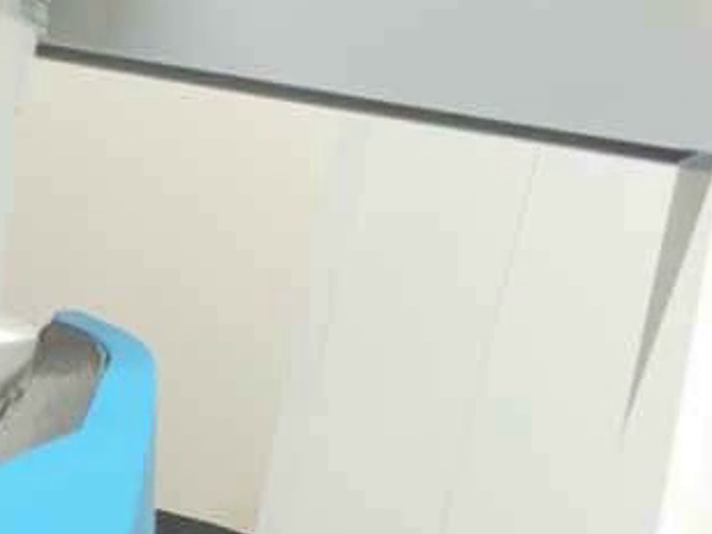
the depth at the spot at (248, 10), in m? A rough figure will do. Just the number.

0.17

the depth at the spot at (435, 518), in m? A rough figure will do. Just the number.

0.33

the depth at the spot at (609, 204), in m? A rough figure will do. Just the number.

0.27

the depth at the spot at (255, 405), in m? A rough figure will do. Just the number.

0.97

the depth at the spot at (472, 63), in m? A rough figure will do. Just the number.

0.17

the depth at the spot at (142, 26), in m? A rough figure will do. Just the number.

0.17

